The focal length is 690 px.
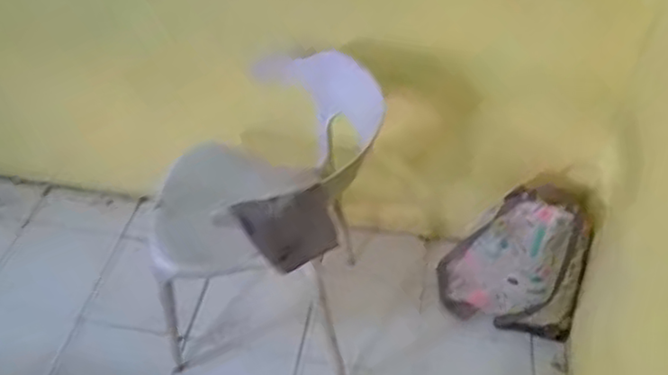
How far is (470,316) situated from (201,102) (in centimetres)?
90.5

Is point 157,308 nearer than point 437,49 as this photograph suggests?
Yes

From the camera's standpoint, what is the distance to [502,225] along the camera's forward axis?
1669 mm

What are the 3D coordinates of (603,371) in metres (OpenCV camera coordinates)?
(0.640, 0.438, 1.627)

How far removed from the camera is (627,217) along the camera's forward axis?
1.662 metres

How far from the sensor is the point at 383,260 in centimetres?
199.3

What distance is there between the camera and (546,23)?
1.675 metres

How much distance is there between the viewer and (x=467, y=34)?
5.638 feet

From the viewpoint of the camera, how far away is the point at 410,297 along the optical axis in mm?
1907

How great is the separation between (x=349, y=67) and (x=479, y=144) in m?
0.544

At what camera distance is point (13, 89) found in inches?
54.47

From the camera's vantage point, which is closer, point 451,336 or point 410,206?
point 451,336

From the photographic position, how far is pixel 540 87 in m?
1.805

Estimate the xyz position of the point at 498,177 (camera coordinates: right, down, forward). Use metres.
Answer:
(0.475, -0.029, 1.984)

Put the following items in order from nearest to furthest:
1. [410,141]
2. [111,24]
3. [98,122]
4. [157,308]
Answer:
[111,24], [157,308], [98,122], [410,141]

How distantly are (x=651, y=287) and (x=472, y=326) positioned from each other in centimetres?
47.3

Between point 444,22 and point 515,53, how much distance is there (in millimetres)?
210

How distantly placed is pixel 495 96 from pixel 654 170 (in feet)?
1.515

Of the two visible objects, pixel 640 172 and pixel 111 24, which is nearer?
pixel 111 24

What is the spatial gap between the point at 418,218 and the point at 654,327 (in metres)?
0.775

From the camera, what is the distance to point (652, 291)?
1536 mm

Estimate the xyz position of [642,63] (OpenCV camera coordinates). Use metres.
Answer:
(0.756, -0.305, 1.686)

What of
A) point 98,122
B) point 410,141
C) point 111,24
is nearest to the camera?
point 111,24
